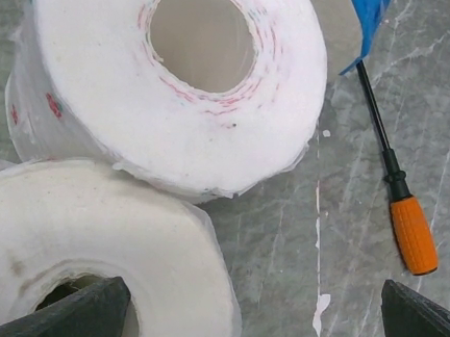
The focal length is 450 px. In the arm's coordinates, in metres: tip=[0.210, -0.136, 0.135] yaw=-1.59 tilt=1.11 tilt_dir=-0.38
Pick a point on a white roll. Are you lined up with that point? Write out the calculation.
White roll: at (48, 223)
Where the gripper would land if lowered vertically: (215, 287)
Gap right in the image ~ -0.058 m
Gap up in the image ~ 0.020 m
Image right, in the arm's axes = (cos(yaw), sin(yaw)) = (cos(-1.59), sin(-1.59)) = (-0.019, -1.000)
Image up, in the arm's axes = (-sin(yaw), cos(yaw)) = (1.000, -0.019)
Move = gap right * image right + gap up * image up = -0.058 * (-0.019, -1.000) + 0.020 * (1.000, -0.019) = (0.021, 0.058) m
Goal = tip + move = (0.210, -0.136) + (0.021, 0.058) = (0.231, -0.078) m
Distance to move = sqrt(0.021**2 + 0.058**2) = 0.062 m
Lined up (within 0.02 m)? 0.062 >= 0.02, so no
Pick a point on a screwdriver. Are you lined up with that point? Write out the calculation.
Screwdriver: at (416, 245)
Where the gripper would land if lowered vertically: (215, 287)
Gap right in the image ~ 0.222 m
Gap up in the image ~ 0.033 m
Image right, in the arm's axes = (cos(yaw), sin(yaw)) = (cos(-1.59), sin(-1.59)) = (-0.019, -1.000)
Image up, in the arm's axes = (-sin(yaw), cos(yaw)) = (1.000, -0.019)
Move = gap right * image right + gap up * image up = 0.222 * (-0.019, -1.000) + 0.033 * (1.000, -0.019) = (0.029, -0.223) m
Goal = tip + move = (0.210, -0.136) + (0.029, -0.223) = (0.239, -0.359) m
Distance to move = sqrt(0.029**2 + (-0.223)**2) = 0.225 m
Lined up (within 0.02 m)? 0.225 >= 0.02, so no
